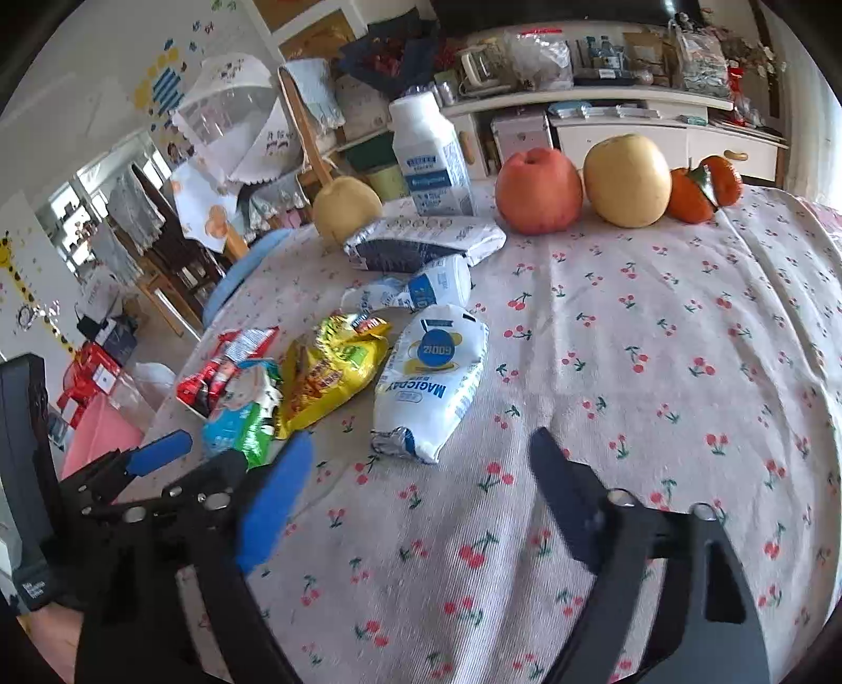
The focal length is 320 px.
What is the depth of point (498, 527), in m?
0.123
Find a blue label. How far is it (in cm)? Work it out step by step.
Location: (437, 350)
Opposite edges: (420, 344), (454, 354)
Size in the image = √((454 − 420)² + (354 − 344)²) = 35 px
Actual size ≈ 2.1 cm
Distance = focal length × actual size ÷ size in the image = 320 × 2.1 ÷ 35 = 19.2 cm
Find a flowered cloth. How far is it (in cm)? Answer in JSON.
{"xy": [679, 357], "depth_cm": 13.7}
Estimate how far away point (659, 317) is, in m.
0.158
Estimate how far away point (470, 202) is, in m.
0.275
